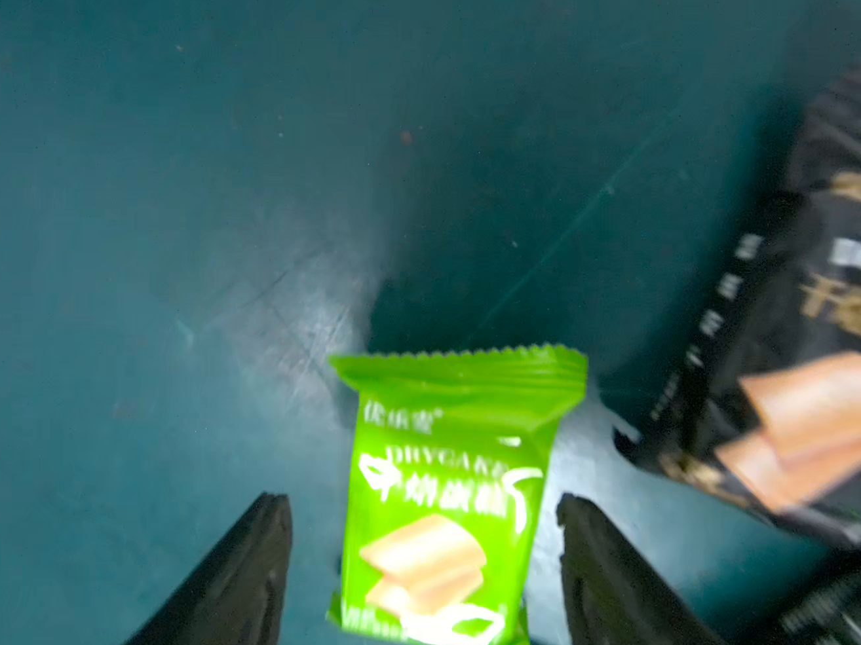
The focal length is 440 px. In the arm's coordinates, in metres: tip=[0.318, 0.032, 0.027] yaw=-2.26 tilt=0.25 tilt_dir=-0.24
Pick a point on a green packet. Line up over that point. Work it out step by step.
Green packet: pixel (455, 411)
Spot straight below the gripper: (428, 517)
Error right in the image ≈ 0.006 m
Error up in the image ≈ 0.024 m
Image right, in the arm's axes = (cos(yaw), sin(yaw)) = (cos(-2.26), sin(-2.26)) = (-0.636, -0.772)
Image up, in the arm's axes = (-sin(yaw), cos(yaw)) = (0.772, -0.636)
Move = error right × image right + error up × image up = 0.006 × (-0.636, -0.772) + 0.024 × (0.772, -0.636) = (0.015, -0.020) m
Goal = tip + move = (0.318, 0.032) + (0.015, -0.020) = (0.333, 0.012) m
Distance to move = √(0.015² + (-0.020)²) = 0.025 m
Lined up before moving (within 0.02 m)? 0.025 ≥ 0.02, so no
